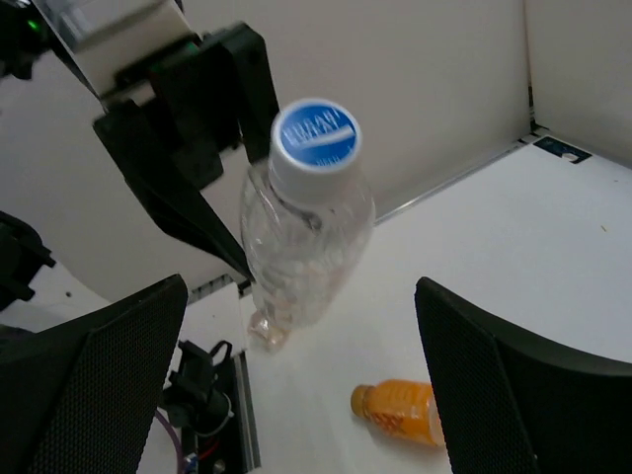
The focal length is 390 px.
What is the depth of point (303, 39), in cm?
63.2
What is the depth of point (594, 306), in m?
0.47
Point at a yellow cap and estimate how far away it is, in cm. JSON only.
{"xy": [358, 394], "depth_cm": 48.0}
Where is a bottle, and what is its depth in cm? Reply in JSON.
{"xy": [398, 405], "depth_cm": 42.2}
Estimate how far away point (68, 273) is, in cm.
43.0
